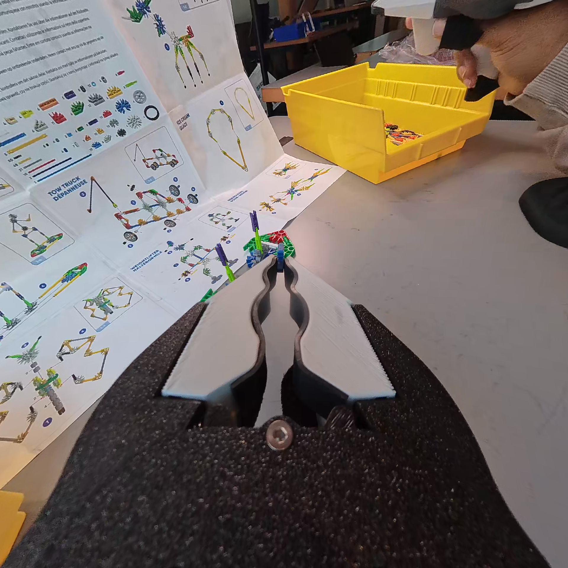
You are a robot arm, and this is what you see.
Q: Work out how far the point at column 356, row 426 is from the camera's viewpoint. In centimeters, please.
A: 6cm
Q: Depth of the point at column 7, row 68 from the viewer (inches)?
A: 8in
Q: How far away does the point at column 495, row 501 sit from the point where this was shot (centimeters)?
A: 5cm
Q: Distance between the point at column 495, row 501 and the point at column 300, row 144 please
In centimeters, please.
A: 58cm
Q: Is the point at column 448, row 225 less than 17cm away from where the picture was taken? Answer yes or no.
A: No
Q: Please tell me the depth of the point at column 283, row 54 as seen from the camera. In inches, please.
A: 107in
